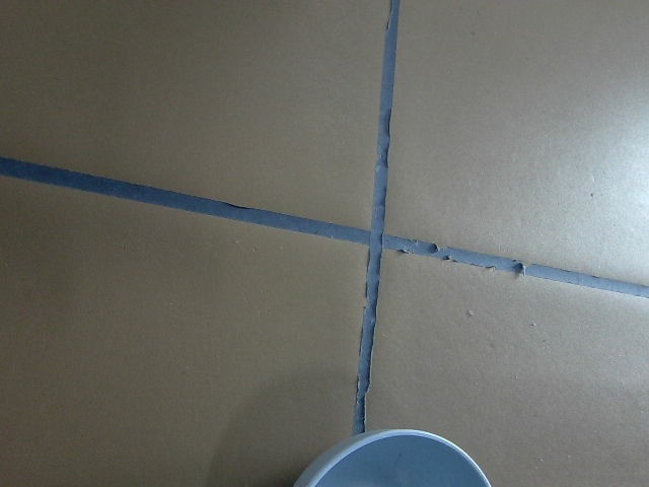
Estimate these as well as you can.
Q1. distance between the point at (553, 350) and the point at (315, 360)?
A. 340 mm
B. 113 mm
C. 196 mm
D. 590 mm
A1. C

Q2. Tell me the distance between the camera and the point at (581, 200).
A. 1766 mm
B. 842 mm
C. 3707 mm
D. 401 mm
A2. D

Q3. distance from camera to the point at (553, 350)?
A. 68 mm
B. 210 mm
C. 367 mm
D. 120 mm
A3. C

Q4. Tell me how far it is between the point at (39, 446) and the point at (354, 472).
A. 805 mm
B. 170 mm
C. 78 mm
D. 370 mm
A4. B

